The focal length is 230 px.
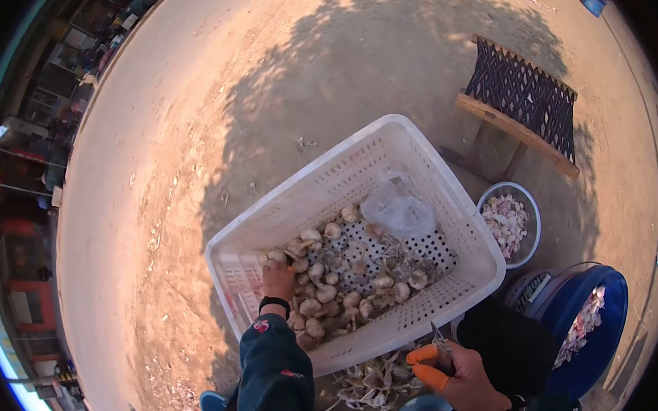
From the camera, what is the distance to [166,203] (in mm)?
1153

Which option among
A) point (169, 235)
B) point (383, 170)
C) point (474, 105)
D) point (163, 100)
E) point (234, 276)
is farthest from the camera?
point (163, 100)

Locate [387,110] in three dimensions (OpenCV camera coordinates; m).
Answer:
(0.200, -0.324, 0.733)

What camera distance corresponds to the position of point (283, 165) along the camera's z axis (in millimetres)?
839

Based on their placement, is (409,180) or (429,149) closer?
(429,149)

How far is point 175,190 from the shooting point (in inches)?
43.95

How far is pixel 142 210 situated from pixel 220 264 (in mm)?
1279

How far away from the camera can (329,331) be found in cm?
57.1

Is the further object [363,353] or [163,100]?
[163,100]

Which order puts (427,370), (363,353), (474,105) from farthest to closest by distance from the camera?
(474,105) > (363,353) > (427,370)

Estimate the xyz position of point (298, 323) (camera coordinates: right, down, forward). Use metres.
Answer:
(-0.083, 0.320, 0.574)

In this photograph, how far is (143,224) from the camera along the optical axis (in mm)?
1221

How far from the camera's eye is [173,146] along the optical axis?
3.956 ft

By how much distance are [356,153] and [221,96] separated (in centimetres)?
106.2

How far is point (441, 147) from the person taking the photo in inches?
25.10

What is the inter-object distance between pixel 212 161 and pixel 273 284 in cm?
75.9

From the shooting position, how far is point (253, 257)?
646mm

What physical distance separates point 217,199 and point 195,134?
1.631 ft

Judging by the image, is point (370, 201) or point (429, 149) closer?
point (429, 149)

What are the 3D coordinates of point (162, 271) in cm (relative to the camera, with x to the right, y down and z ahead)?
(-99.0, 38.5, 109.1)

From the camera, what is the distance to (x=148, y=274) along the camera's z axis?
116.7 centimetres

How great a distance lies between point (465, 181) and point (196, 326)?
1306 millimetres

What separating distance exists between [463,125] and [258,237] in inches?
28.38
